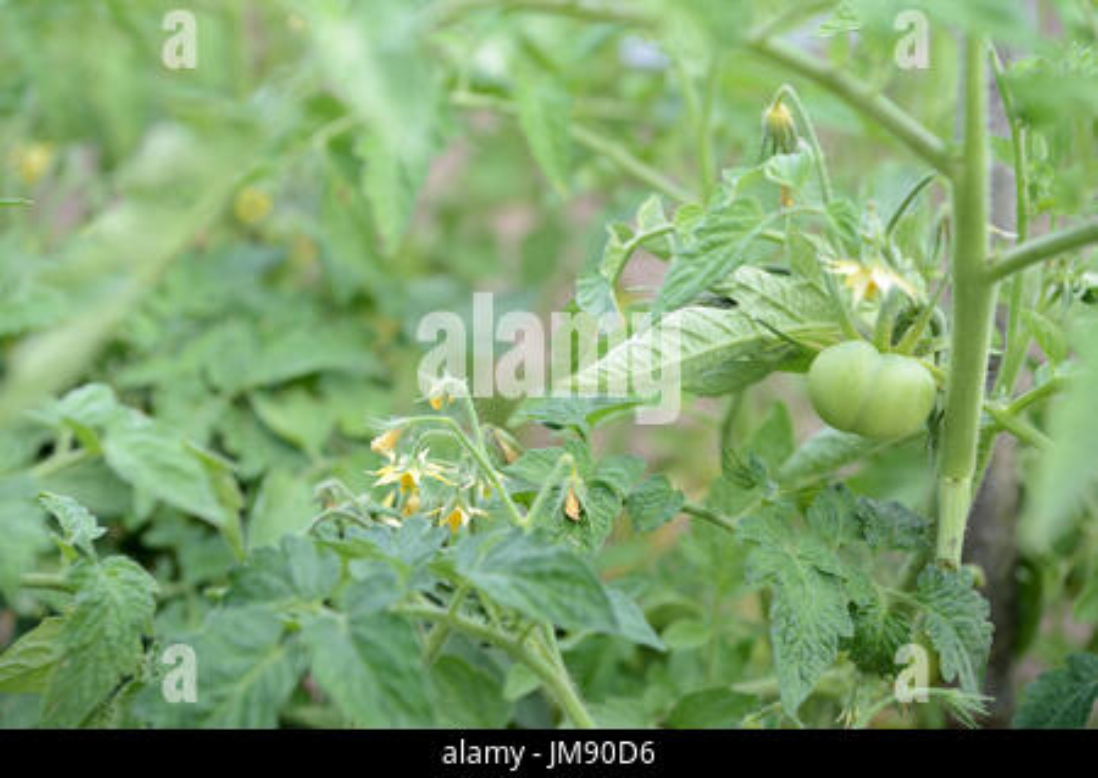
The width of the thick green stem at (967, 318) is 12mm.
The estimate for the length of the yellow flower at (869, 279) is 28mm.
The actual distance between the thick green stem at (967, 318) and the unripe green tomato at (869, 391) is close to 37mm.
